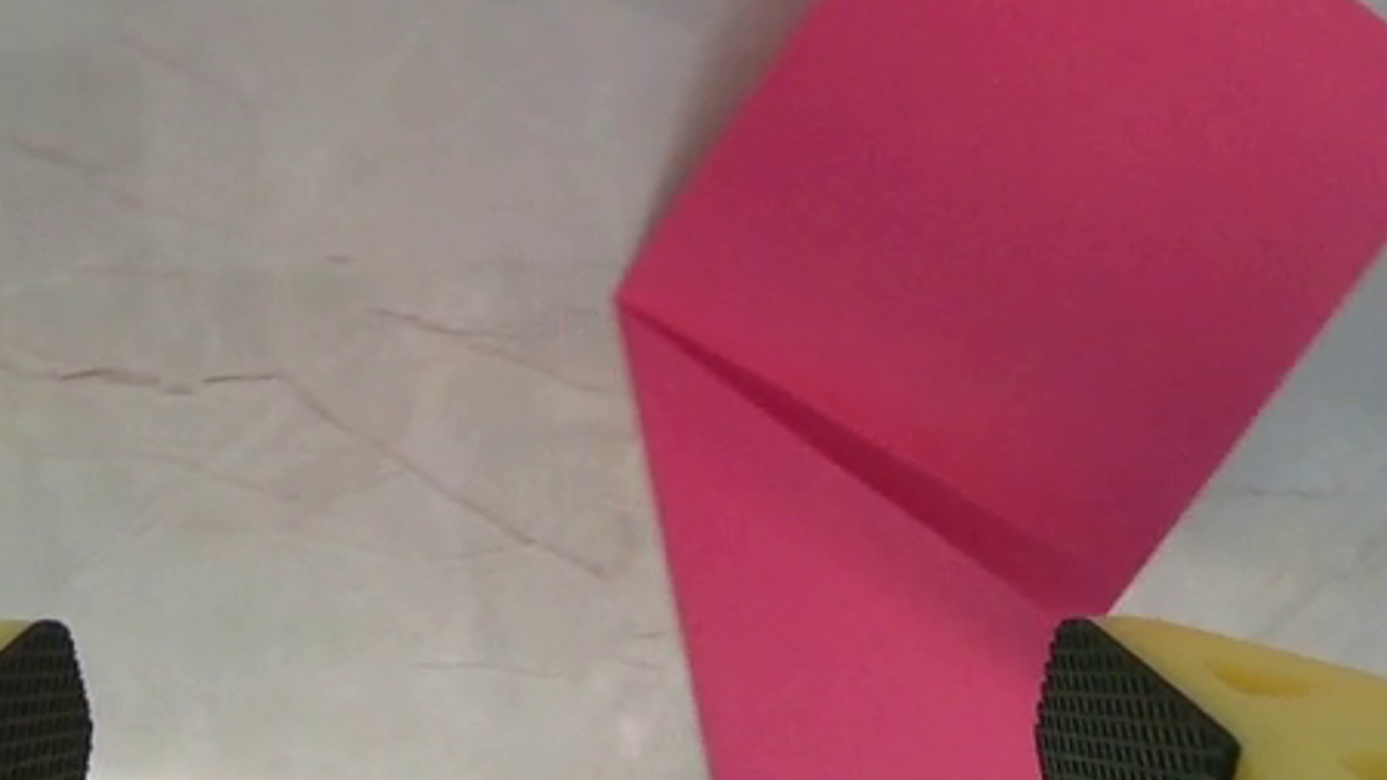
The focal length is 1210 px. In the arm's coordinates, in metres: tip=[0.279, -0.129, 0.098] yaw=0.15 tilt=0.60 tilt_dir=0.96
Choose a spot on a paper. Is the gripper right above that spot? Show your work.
Paper: at (1077, 155)
Going straight down, the gripper lands at: (300, 463)
Error right in the image ≈ 0.102 m
Error up in the image ≈ 0.042 m
Image right, in the arm's axes = (cos(yaw), sin(yaw)) = (cos(0.15), sin(0.15)) = (0.989, 0.149)
Image up, in the arm's axes = (-sin(yaw), cos(yaw)) = (-0.149, 0.989)
Move = error right * image right + error up * image up = 0.102 * (0.989, 0.149) + 0.042 * (-0.149, 0.989) = (0.095, 0.057) m
New position = tip + move = (0.279, -0.129) + (0.095, 0.057) = (0.374, -0.072) m
Distance to move = sqrt(0.095^2 + 0.057^2) = 0.111 m
Lined up (within 0.02 m)? 0.111 >= 0.02, so no
